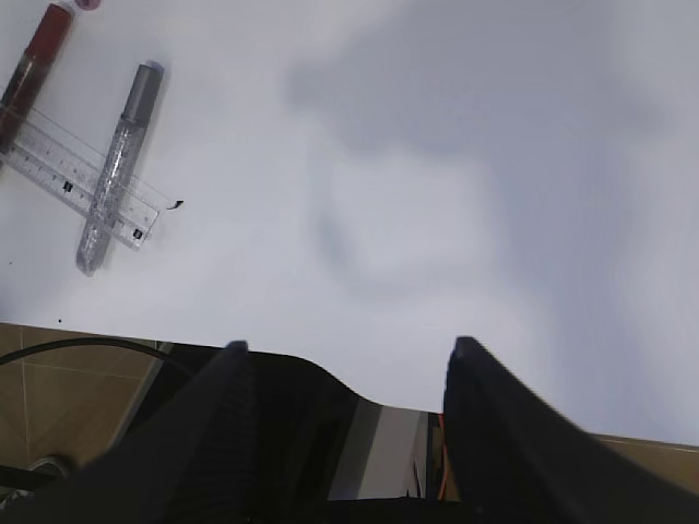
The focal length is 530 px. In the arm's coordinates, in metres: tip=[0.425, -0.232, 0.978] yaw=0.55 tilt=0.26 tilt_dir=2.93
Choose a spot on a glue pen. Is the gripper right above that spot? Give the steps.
Glue pen: at (115, 164)
Where the gripper would land: (404, 206)
Error right in the image ~ -0.166 m
Error up in the image ~ 0.022 m
Image right, in the arm's axes = (cos(yaw), sin(yaw)) = (cos(0.55), sin(0.55)) = (0.853, 0.523)
Image up, in the arm's axes = (-sin(yaw), cos(yaw)) = (-0.523, 0.853)
Move = error right * image right + error up * image up = -0.166 * (0.853, 0.523) + 0.022 * (-0.523, 0.853) = (-0.153, -0.068) m
Target = tip + move = (0.425, -0.232) + (-0.153, -0.068) = (0.272, -0.300) m
Distance to move = sqrt((-0.153)**2 + (-0.068)**2) = 0.167 m
Lined up (within 0.02 m)? 0.167 >= 0.02, so no
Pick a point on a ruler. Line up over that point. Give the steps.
Ruler: at (66, 176)
Where the gripper would land: (404, 206)
Error right in the image ~ -0.199 m
Error up in the image ~ 0.014 m
Image right, in the arm's axes = (cos(yaw), sin(yaw)) = (cos(0.55), sin(0.55)) = (0.853, 0.523)
Image up, in the arm's axes = (-sin(yaw), cos(yaw)) = (-0.523, 0.853)
Move = error right * image right + error up * image up = -0.199 * (0.853, 0.523) + 0.014 * (-0.523, 0.853) = (-0.177, -0.092) m
Target = tip + move = (0.425, -0.232) + (-0.177, -0.092) = (0.248, -0.324) m
Distance to move = sqrt((-0.177)**2 + (-0.092)**2) = 0.199 m
Lined up before moving (within 0.02 m)? 0.199 >= 0.02, so no
